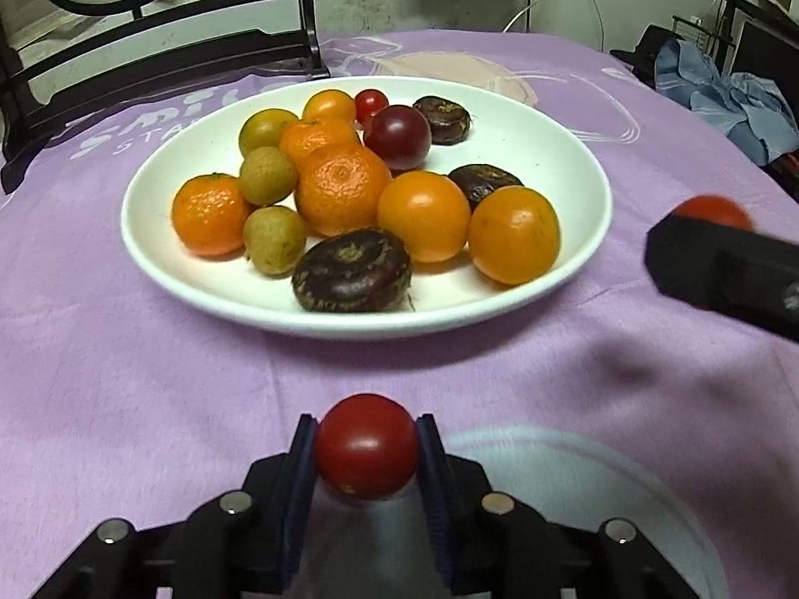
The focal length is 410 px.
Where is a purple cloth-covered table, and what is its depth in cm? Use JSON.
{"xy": [27, 378], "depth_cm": 14.6}
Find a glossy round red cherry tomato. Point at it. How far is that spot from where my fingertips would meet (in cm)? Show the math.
Where the fingertips would meet: at (363, 427), depth: about 13.1 cm
Glossy round red cherry tomato: at (366, 445), depth: about 10.1 cm
Ahead = object depth - fingertip depth = 10.1 - 13.1 = -3.0 cm
Right of the fingertips: about 0.1 cm
Down from the fingertips: about -0.3 cm
Straight-line distance = sqrt(ahead^2 + right^2 + down^2) = sqrt((-3.0)^2 + 0.1^2 + (-0.3)^2) = 3.0 cm
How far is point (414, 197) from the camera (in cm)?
15.1
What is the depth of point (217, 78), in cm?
36.2
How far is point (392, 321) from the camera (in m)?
0.117
